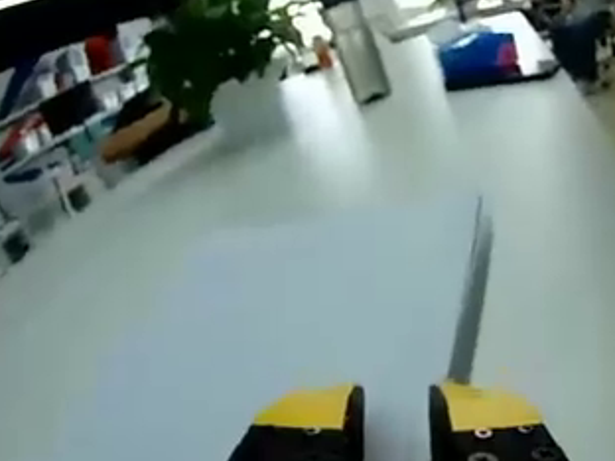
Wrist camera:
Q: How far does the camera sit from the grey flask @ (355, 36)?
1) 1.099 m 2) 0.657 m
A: 2
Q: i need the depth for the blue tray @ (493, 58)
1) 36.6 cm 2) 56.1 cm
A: 2
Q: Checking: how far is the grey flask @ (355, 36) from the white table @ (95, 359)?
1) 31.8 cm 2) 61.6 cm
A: 2
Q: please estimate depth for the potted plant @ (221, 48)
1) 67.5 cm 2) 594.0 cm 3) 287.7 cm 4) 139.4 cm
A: 1
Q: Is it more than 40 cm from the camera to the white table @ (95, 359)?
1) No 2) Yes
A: 1
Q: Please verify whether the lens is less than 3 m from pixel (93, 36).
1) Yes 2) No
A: 2
